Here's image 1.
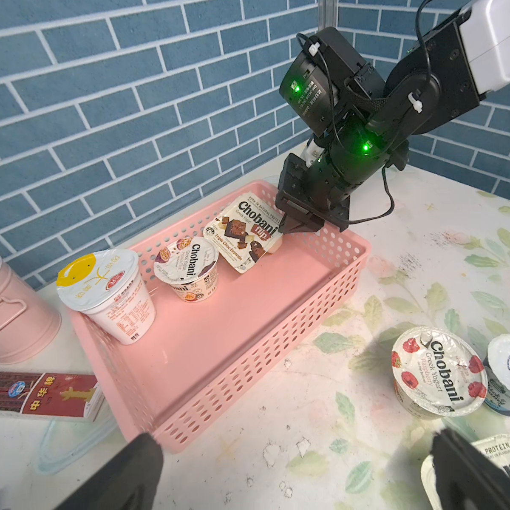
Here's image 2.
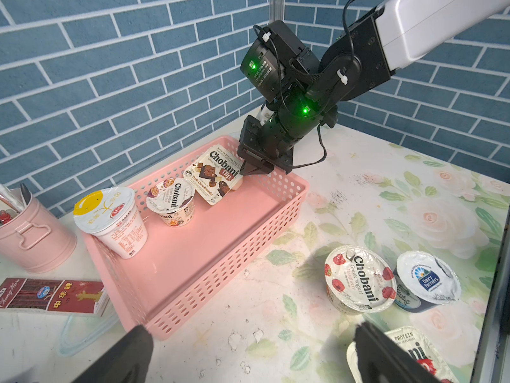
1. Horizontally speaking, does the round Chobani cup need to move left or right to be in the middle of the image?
Left
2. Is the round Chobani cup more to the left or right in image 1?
Right
